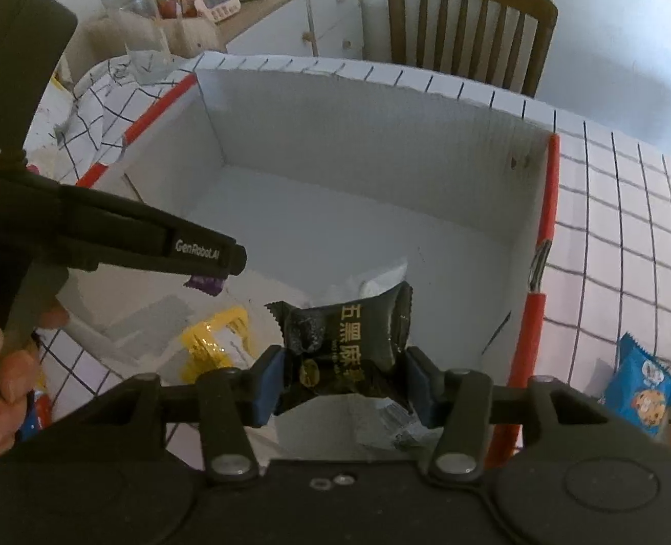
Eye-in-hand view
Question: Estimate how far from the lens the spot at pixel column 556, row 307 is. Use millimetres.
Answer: I'd estimate 238 millimetres.

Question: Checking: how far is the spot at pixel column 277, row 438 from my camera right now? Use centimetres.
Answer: Depth: 21.1 centimetres.

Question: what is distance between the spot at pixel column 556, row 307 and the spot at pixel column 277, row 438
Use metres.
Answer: My estimate is 0.207 metres.

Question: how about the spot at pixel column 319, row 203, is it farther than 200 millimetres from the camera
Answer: Yes.

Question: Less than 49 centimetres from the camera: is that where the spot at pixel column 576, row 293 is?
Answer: Yes.

